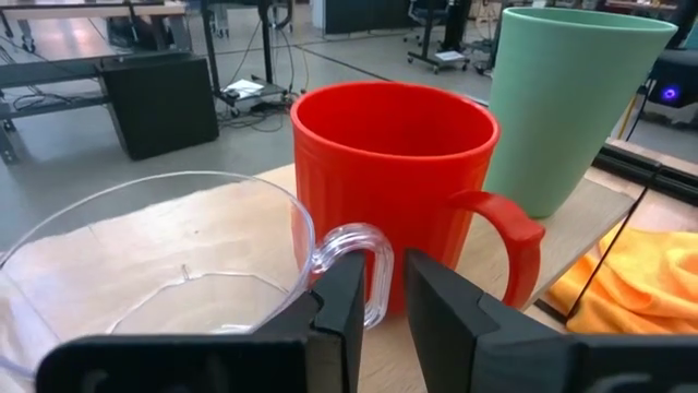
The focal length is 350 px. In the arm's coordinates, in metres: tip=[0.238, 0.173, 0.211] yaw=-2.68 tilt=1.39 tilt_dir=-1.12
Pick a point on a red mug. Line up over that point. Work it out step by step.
Red mug: pixel (393, 186)
Where the gripper would land: (366, 379)
Gap right in the picture ≈ 0.003 m
Gap up in the picture ≈ 0.023 m
Picture right, in the arm's axes = (cos(yaw), sin(yaw)) = (cos(-2.68), sin(-2.68)) = (-0.895, -0.445)
Picture up, in the arm's axes = (-sin(yaw), cos(yaw)) = (0.445, -0.895)
Move = gap right × picture right + gap up × picture up = 0.003 × (-0.895, -0.445) + 0.023 × (0.445, -0.895) = (0.008, -0.022) m
Goal = tip + move = (0.238, 0.173) + (0.008, -0.022) = (0.246, 0.151) m
Distance to move = √(0.008² + (-0.022)²) = 0.023 m
Lined up before the move (within 0.02 m)? 0.023 ≥ 0.02, so no
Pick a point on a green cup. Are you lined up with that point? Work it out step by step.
Green cup: pixel (567, 99)
Where the gripper would land: (366, 379)
Gap right in the picture ≈ 0.107 m
Gap up in the picture ≈ 0.111 m
Picture right, in the arm's axes = (cos(yaw), sin(yaw)) = (cos(-2.68), sin(-2.68)) = (-0.895, -0.445)
Picture up, in the arm's axes = (-sin(yaw), cos(yaw)) = (0.445, -0.895)
Move = gap right × picture right + gap up × picture up = 0.107 × (-0.895, -0.445) + 0.111 × (0.445, -0.895) = (-0.046, -0.147) m
Goal = tip + move = (0.238, 0.173) + (-0.046, -0.147) = (0.192, 0.026) m
Distance to move = √((-0.046)² + (-0.147)²) = 0.154 m
Lined up (within 0.02 m)? 0.154 ≥ 0.02, so no
